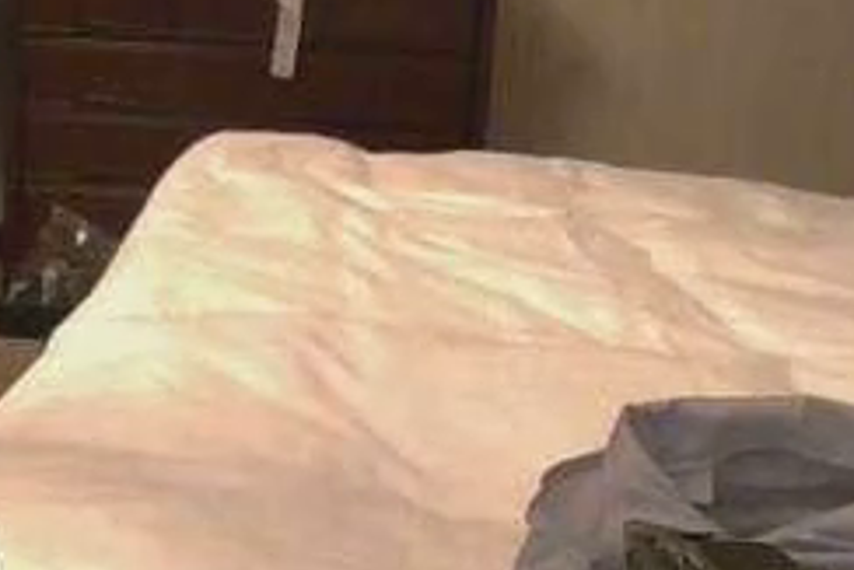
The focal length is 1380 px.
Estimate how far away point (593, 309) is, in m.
1.067
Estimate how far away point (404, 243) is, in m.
1.308
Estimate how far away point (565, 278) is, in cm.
117.5
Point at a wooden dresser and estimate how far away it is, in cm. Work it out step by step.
Pixel: (141, 40)
Edges: (12, 99), (488, 99)
Size in pixels = 488 - 12 = 476 px
True size ~ 115.7 cm
Distance from the camera = focal length * true size / size in pixels = 1380 * 115.7 / 476 = 335.4 cm
